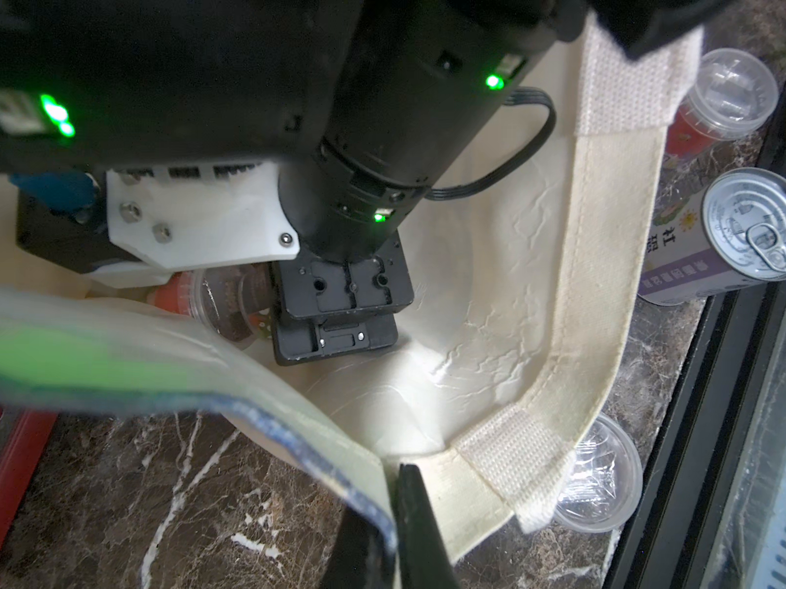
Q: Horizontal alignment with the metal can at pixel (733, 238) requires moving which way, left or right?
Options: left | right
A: right
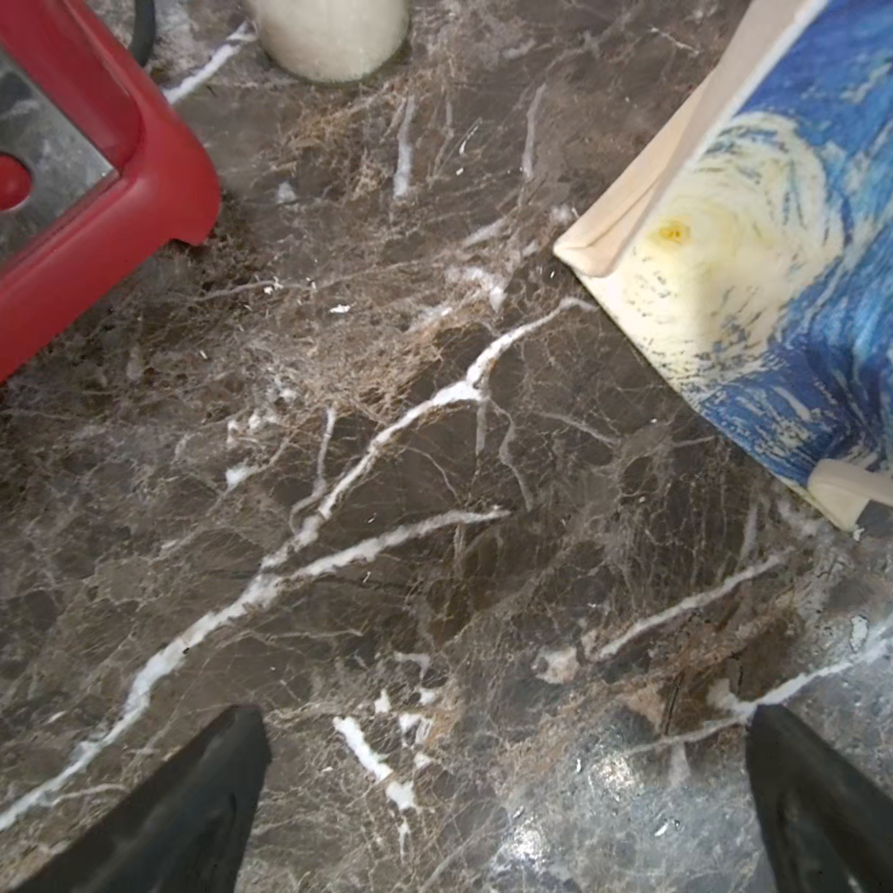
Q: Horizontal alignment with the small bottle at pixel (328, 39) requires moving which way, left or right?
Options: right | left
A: left
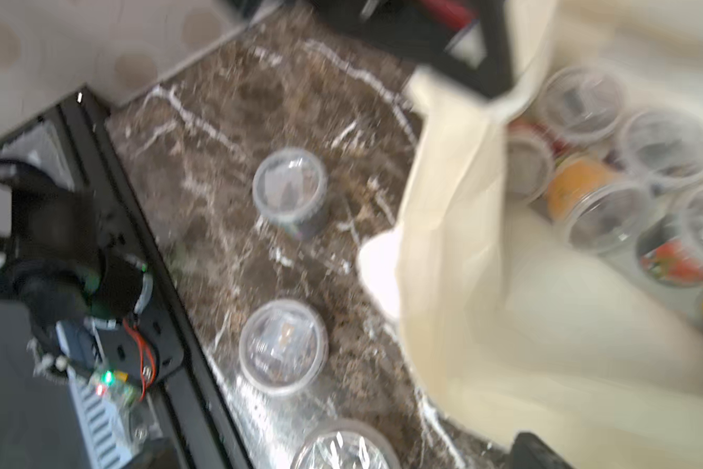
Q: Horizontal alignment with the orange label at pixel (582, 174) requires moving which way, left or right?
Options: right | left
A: right
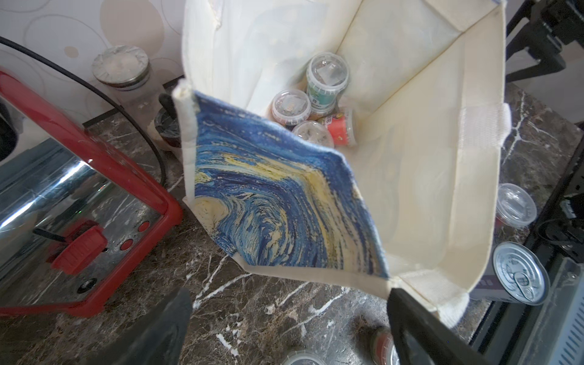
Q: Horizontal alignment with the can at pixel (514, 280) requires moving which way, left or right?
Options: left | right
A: right
